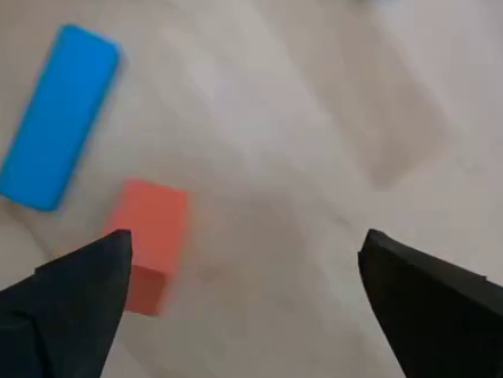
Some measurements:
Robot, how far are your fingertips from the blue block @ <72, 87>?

9.8cm

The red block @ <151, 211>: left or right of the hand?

Left

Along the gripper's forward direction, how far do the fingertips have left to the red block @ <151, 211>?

4.0cm

